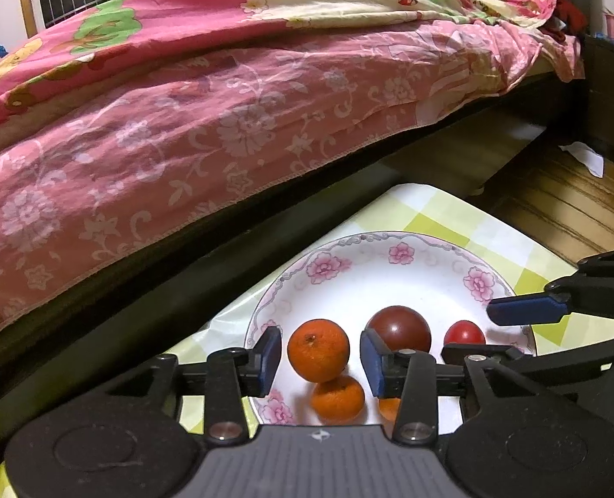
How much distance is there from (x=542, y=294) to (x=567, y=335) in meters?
0.098

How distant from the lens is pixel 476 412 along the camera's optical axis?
2.54 inches

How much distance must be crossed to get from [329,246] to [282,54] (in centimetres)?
15.7

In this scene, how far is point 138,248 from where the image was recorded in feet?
0.652

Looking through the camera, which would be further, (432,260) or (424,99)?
(424,99)

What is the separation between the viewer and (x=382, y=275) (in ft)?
0.783

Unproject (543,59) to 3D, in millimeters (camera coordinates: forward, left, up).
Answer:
(480, -521, 431)

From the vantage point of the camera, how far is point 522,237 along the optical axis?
25.7 centimetres

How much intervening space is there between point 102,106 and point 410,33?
1.032ft

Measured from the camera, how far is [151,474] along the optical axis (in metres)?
0.042

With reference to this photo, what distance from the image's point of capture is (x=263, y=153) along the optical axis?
0.231 metres

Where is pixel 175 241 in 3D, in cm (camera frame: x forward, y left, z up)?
(21.6, 9.4, 0.6)

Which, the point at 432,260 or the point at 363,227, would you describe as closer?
the point at 432,260

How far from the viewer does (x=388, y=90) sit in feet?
0.898

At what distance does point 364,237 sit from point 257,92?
13.5cm

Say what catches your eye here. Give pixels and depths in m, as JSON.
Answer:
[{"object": "mandarin", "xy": [318, 350], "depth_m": 0.145}]

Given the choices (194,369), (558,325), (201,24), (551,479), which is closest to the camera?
(551,479)

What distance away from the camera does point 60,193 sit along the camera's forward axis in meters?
0.157
